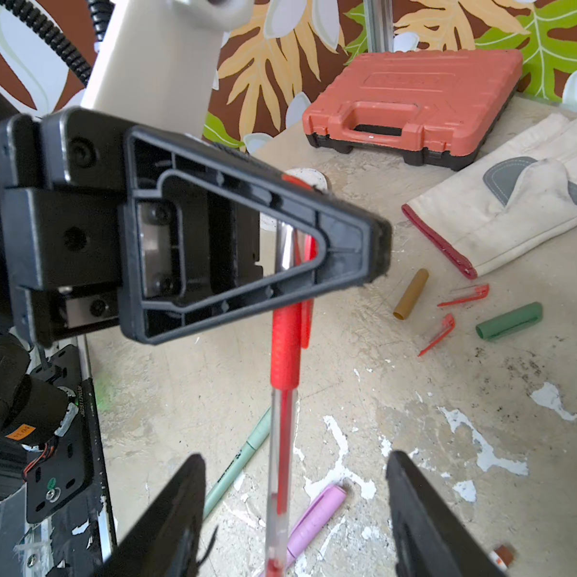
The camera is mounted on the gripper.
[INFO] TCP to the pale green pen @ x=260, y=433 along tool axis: 0.154 meters
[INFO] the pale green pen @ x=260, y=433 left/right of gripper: left
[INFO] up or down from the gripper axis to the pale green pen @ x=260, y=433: down
